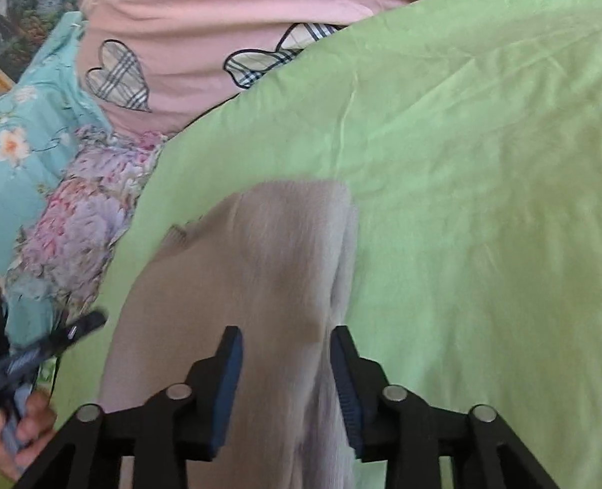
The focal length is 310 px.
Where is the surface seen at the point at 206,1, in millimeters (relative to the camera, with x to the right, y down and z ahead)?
(-127, -347, 324)

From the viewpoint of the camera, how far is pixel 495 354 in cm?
12.4

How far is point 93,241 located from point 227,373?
596mm

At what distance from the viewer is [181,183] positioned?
45.2cm

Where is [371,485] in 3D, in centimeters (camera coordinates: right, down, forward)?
(3.8, 12.2, 12.1)

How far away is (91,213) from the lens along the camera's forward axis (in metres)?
0.539

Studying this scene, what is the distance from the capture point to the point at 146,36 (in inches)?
15.14

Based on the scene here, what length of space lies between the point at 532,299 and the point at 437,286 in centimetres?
5.7

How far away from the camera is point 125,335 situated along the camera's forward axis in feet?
0.706

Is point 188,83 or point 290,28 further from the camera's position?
point 188,83

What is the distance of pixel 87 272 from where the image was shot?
20.64 inches

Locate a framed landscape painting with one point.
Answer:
(18, 1)

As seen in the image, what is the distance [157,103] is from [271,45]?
27.3 cm

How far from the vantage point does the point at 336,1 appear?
0.308m

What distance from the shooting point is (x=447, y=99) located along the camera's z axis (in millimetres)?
222

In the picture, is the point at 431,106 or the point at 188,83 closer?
the point at 431,106

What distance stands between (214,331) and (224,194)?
209mm
